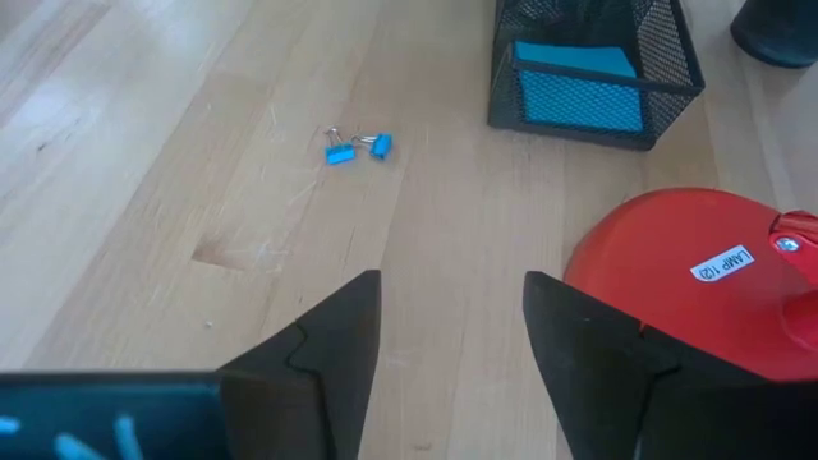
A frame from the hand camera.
Give the end-effector-frame move to the organizer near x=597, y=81, all three parts. [inches] Number only. Use signs: + is right and up and forward.
+3.6, +2.0, +5.6
Lateral offset direction of the blue clip near x=339, y=151 relative to the TCP: left or right?
left
Please report the left/right offset of the small white label near x=734, y=260 from the gripper. [inches] Number only. Count right as positive.
+5.8
The small white label near x=734, y=260: how far in front of the fingers, along the direction the hand points in inches? Number only.
3.4
Looking down the gripper's axis, how far ahead of the tips is the blue clip near x=339, y=151 in inches? Number only.
5.8
